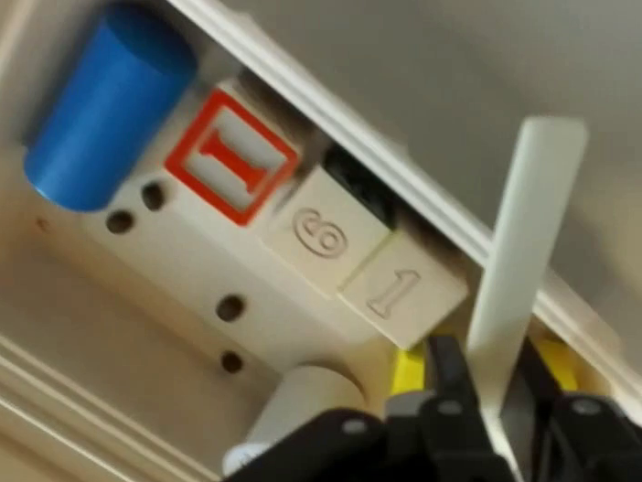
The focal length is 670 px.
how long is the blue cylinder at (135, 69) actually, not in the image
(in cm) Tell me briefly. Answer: 6.6 centimetres end to end.
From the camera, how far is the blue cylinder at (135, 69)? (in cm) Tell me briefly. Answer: That's 18.8 centimetres.
